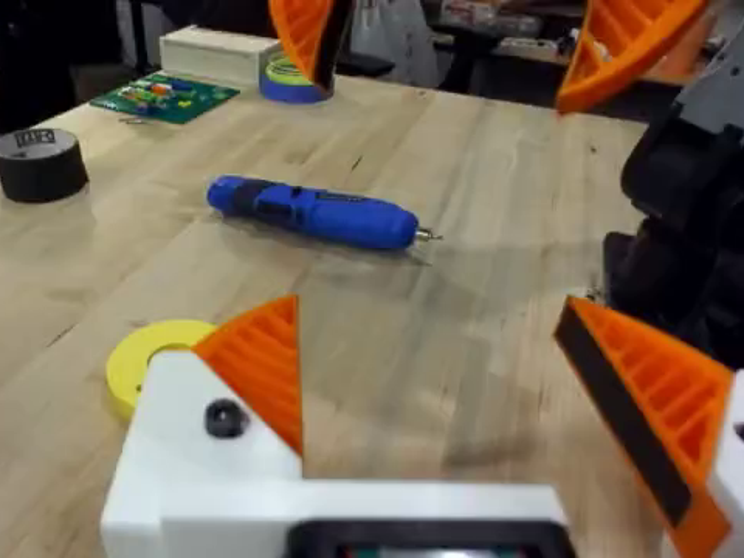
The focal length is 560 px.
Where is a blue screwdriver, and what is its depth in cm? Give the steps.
Position in the image: (310, 213)
Opposite edges: (206, 195), (429, 233)
Apparent size = sqrt((429 - 206)^2 + (233 - 195)^2) = 226 px
Real size: about 22.5 cm
Distance = focal length * real size / apparent size = 560 * 22.5 / 226 = 55.8 cm
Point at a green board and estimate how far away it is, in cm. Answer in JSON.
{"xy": [163, 95], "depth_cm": 86.9}
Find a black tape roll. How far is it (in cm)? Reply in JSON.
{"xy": [39, 163], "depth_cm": 57.1}
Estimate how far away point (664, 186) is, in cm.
37.3
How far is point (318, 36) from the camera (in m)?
0.231
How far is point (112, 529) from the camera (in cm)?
11.3
